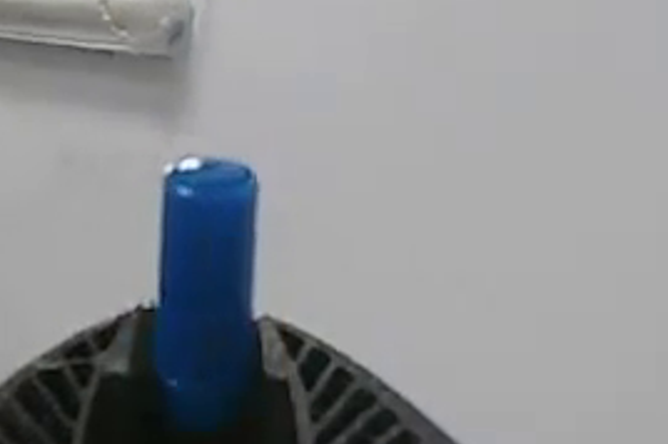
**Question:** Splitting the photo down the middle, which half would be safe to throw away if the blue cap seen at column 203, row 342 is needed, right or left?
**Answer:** right

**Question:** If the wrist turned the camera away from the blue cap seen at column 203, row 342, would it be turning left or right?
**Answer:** right

